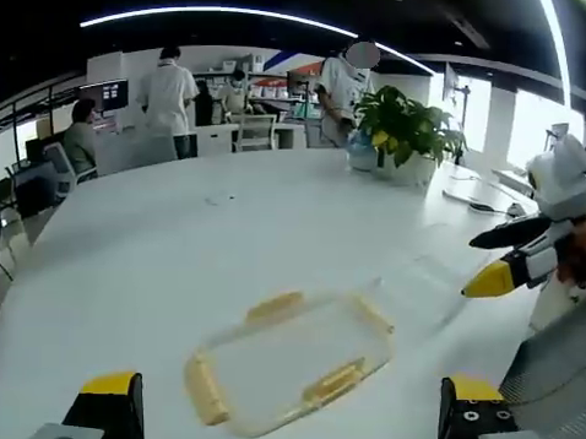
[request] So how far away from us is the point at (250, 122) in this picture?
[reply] 309.0 cm
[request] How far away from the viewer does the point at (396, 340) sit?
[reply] 23.2 cm
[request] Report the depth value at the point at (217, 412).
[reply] 15.4 cm
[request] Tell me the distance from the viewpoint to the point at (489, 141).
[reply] 381.1 cm
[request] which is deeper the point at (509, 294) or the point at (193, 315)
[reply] the point at (509, 294)
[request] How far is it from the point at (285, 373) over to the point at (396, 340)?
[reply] 12.2 cm
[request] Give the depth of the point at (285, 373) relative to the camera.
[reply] 19.5 cm
